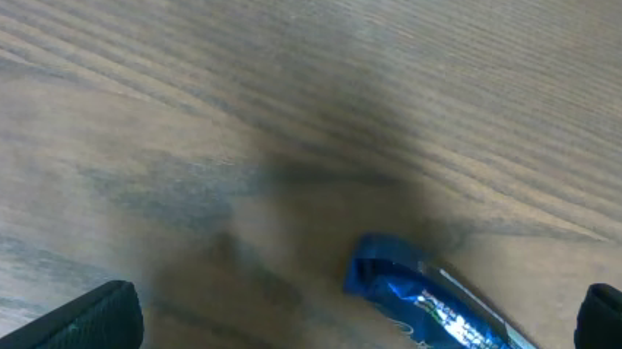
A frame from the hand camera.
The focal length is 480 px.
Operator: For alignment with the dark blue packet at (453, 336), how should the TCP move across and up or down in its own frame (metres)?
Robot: 0.037 metres to the right, 0.068 metres down
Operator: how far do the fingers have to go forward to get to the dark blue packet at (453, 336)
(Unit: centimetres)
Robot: 5.3 centimetres
